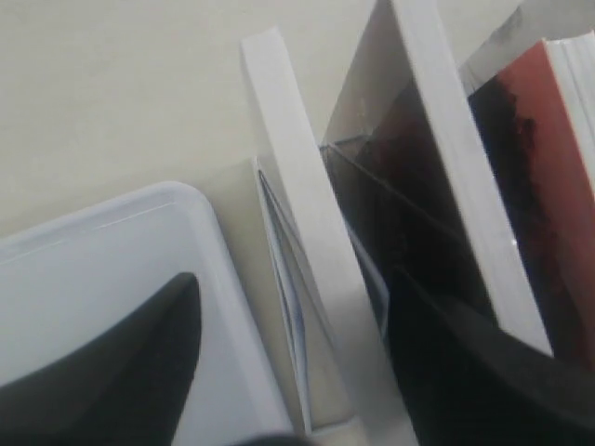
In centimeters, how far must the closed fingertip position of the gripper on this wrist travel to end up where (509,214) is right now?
8.7

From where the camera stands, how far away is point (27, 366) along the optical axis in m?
0.30

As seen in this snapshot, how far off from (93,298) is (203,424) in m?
0.11

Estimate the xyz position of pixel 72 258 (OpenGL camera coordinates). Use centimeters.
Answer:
(-15.2, -3.9, -31.4)

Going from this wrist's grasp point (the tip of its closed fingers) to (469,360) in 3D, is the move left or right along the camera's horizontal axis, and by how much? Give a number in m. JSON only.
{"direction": "right", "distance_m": 0.027}

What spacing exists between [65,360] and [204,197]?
255mm

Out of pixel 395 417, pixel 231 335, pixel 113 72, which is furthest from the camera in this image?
pixel 113 72

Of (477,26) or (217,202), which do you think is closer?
(217,202)

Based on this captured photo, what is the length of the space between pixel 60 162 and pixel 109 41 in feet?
0.32

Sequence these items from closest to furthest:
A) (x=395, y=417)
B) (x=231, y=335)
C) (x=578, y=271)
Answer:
(x=395, y=417)
(x=578, y=271)
(x=231, y=335)

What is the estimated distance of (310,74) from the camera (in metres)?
0.35

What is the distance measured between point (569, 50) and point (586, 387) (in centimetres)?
9.8

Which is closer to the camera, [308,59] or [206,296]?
[206,296]

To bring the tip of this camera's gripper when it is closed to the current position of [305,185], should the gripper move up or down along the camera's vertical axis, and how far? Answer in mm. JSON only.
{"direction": "up", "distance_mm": 36}

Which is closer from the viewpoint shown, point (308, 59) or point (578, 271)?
point (578, 271)

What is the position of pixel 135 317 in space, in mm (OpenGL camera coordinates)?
(-32, -23, -90)

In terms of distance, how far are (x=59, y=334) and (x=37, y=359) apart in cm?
2.0

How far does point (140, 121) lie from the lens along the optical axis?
335 mm

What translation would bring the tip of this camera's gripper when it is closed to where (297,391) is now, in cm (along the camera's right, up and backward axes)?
(0.0, -9.5, -18.8)

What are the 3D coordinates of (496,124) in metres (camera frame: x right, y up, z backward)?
(0.068, 0.027, -0.156)

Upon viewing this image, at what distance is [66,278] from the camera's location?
1.021 ft

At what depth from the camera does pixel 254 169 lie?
0.33 m

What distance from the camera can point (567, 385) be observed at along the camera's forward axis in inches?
2.57

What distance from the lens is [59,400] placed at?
2.36 inches

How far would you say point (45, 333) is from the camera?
305mm

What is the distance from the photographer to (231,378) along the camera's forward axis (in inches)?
12.04

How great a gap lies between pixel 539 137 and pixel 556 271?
0.04 m
